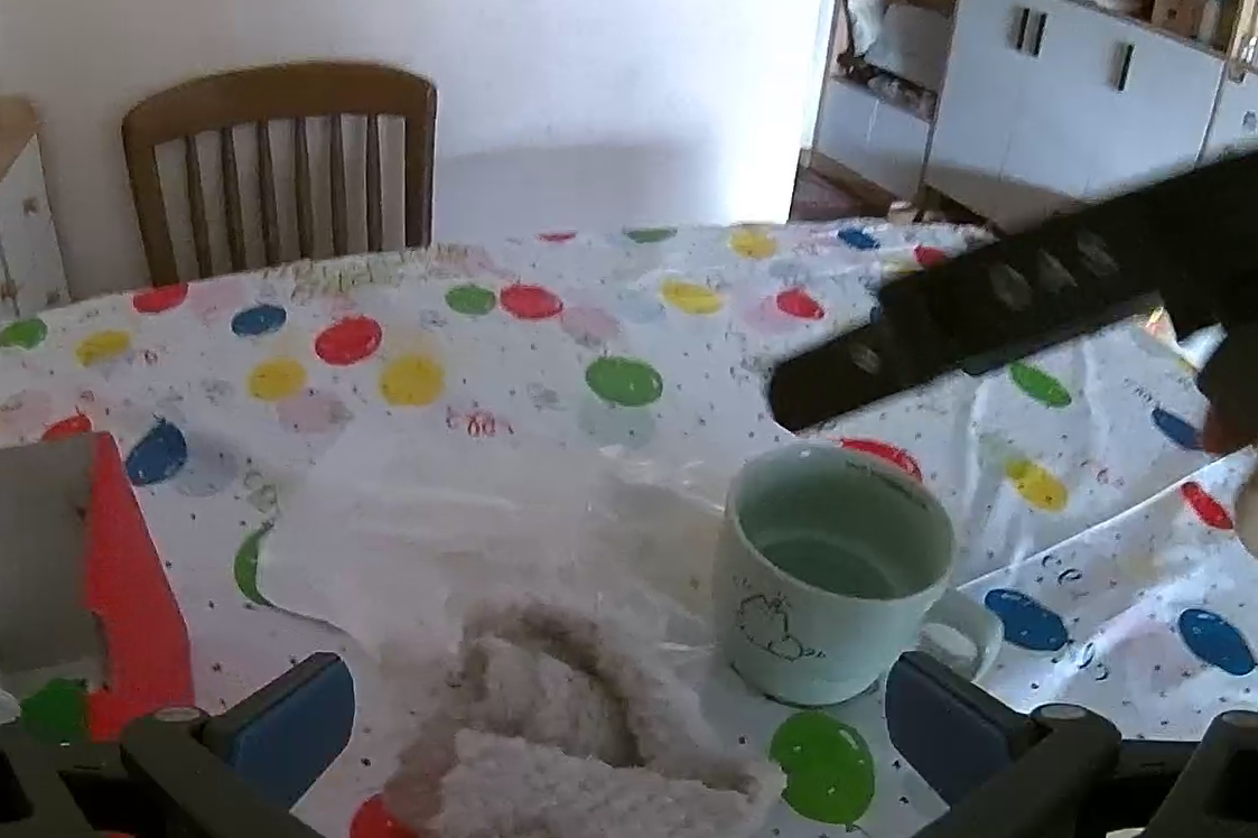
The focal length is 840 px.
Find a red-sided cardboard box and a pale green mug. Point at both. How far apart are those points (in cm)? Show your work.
Red-sided cardboard box: at (28, 550), depth: about 25.6 cm
Pale green mug: at (838, 550), depth: about 34.3 cm
Offset in the image plane: about 31.2 cm
Depth offset = 34.3 - 25.6 = 8.7 cm
Straight-line distance = sqrt(offset in the image plane^2 + depth offset^2) = sqrt(31.2^2 + 8.7^2) = 32.4 cm
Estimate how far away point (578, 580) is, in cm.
36.3
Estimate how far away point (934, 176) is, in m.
2.589
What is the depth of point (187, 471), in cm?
39.3
